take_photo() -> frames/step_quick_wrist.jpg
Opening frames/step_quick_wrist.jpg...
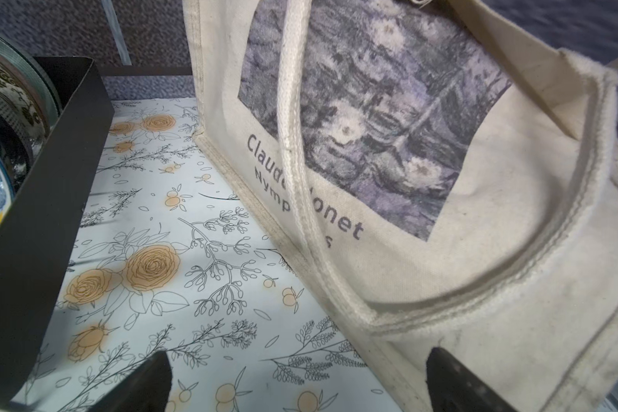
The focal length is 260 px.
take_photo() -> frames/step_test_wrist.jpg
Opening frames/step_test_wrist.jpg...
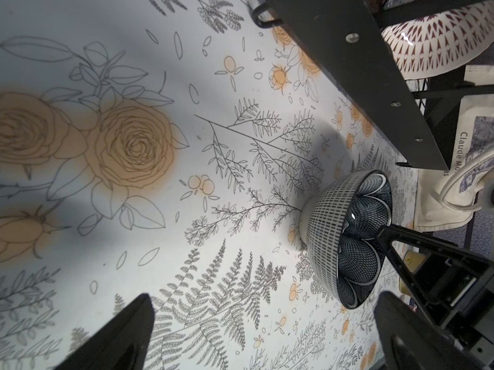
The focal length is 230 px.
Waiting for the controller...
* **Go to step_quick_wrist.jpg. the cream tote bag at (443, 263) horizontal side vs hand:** Right.
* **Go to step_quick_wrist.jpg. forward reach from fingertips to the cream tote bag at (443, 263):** 4.8 centimetres.
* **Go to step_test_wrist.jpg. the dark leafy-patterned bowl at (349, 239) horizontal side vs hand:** Right.
